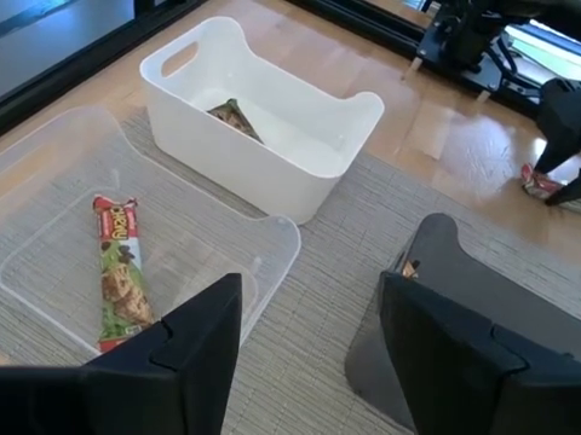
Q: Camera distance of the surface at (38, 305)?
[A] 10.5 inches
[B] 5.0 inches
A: A
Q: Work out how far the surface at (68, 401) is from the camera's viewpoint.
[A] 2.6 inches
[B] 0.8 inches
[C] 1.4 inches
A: C
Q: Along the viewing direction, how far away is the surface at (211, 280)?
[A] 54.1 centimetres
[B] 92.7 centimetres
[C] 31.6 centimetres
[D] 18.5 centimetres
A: C
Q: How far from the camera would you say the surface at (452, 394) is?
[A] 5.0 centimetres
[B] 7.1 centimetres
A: B
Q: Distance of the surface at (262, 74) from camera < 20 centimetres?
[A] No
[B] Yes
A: A
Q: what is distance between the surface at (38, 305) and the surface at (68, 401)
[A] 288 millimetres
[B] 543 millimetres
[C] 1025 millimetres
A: A
